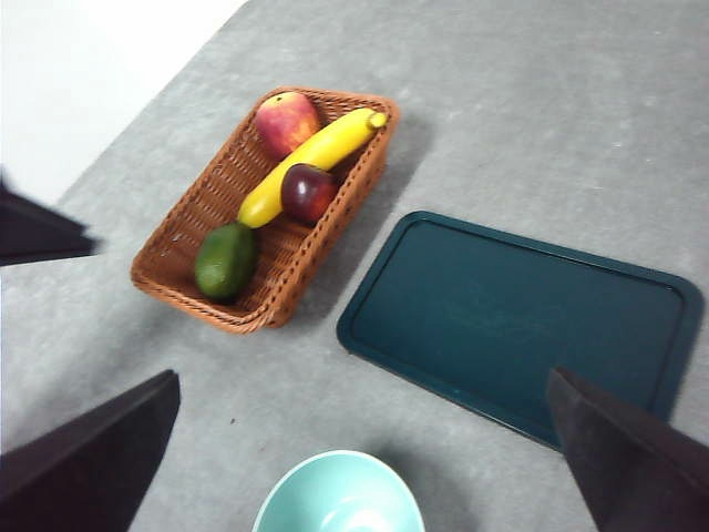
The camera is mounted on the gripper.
- What's the depth of the table at 531,132 in this frame?
- 52.4 cm
- Which is closer to where the photo was taken from, the surface at 516,172 or the bowl at 338,494?
- the bowl at 338,494
- distance camera the tray at 522,323
- 41.3 cm
- Find the depth of the surface at 530,450.
- 36.4 cm
